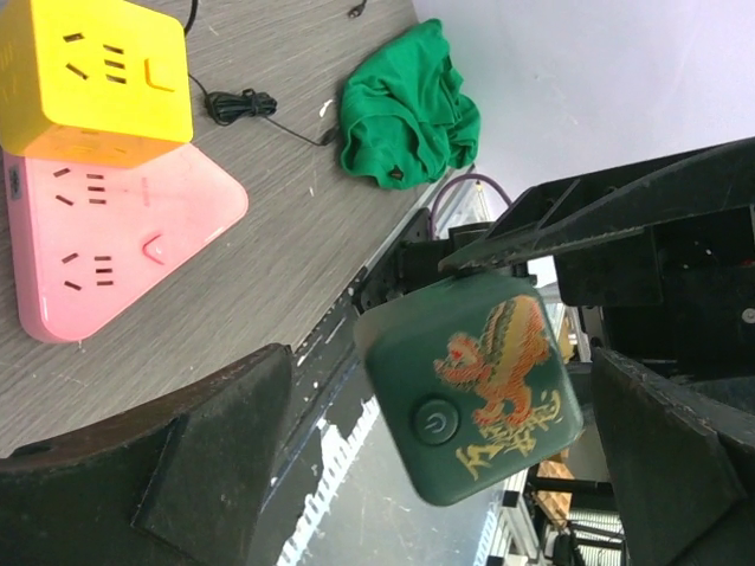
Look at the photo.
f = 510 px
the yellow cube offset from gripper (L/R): left by 14.3 cm
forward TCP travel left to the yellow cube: 11.7 cm
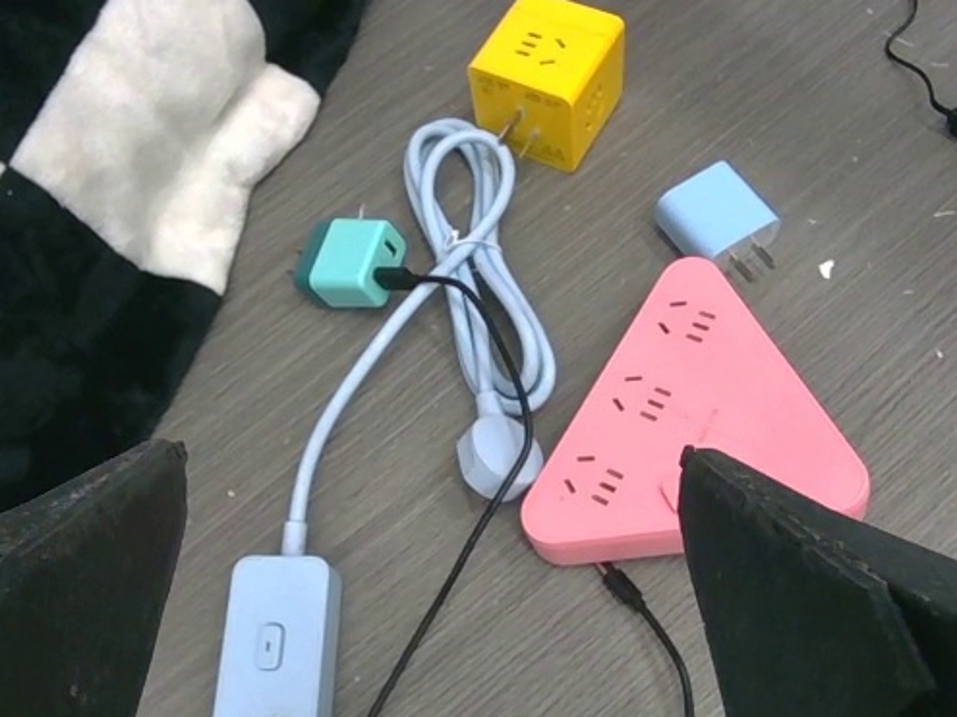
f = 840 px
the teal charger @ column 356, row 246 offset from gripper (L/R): left by 4.1 cm
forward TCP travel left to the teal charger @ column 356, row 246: 22.5 cm
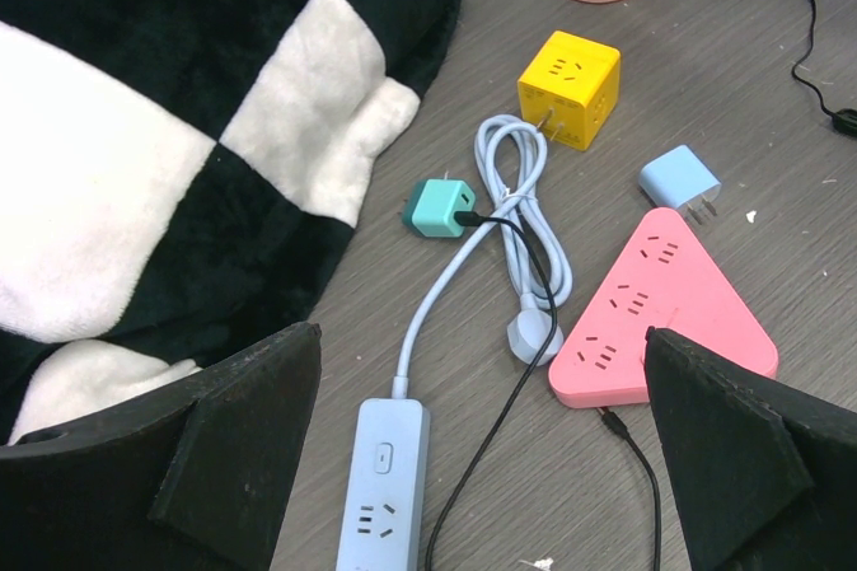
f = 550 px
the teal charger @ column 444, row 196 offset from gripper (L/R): left by 3.2 cm
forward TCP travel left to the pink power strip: 13.4 cm
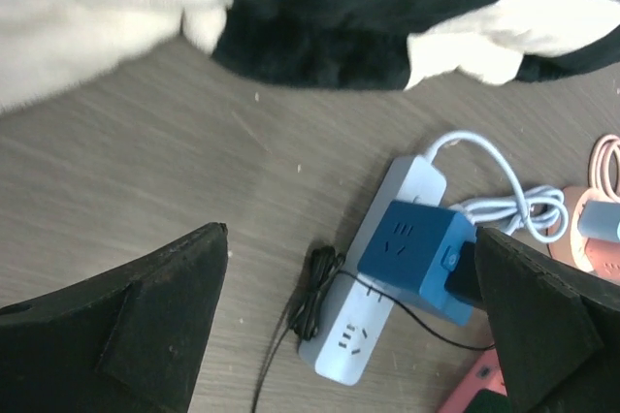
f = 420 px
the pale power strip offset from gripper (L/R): left by 1.2 cm
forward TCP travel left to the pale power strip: 1.2 cm
